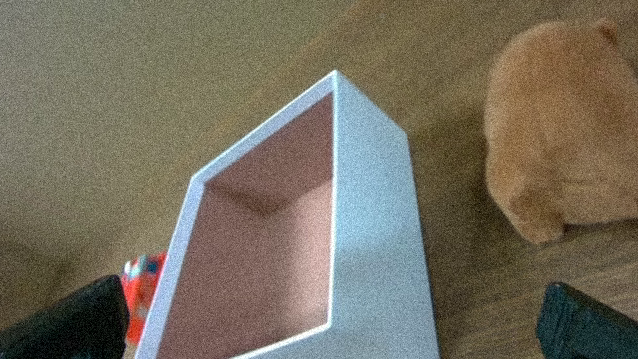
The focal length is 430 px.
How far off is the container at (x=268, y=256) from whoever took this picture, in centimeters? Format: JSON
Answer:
{"result_cm": 40.3}
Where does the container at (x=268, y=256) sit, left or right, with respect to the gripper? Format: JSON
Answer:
{"result": "left"}
